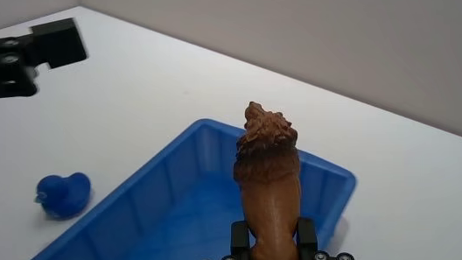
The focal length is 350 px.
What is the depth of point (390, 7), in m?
0.458
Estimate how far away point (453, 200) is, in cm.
39.4
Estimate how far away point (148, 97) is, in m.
0.537
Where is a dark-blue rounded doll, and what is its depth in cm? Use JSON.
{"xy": [64, 193], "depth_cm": 34.3}
